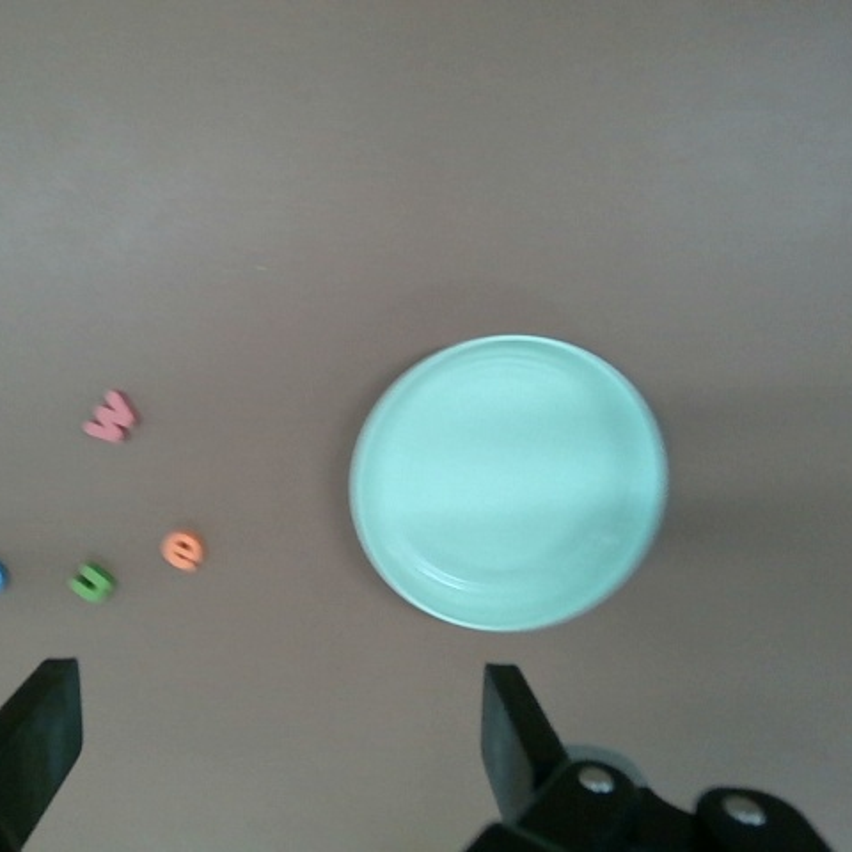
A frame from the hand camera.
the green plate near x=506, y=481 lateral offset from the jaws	13 centimetres right
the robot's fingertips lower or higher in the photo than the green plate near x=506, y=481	lower
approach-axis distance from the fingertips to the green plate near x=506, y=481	30 centimetres
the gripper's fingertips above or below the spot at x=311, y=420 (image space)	below
